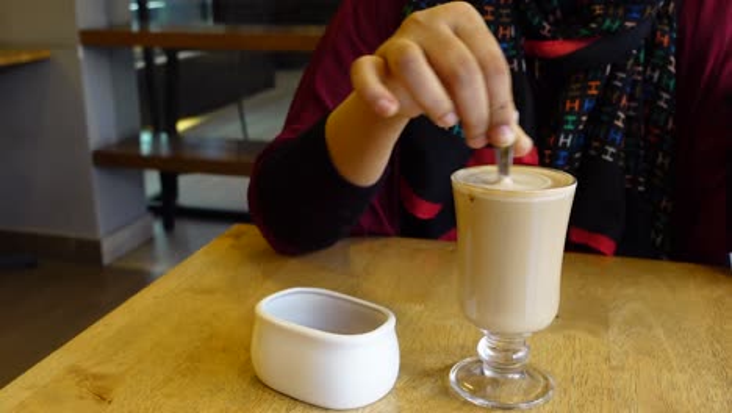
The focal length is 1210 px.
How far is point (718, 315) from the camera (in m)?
0.86
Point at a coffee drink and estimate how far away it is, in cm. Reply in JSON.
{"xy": [512, 244], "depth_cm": 73.0}
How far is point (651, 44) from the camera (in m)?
1.06
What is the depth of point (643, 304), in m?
0.88
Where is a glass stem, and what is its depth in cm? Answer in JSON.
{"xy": [504, 352], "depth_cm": 76.3}
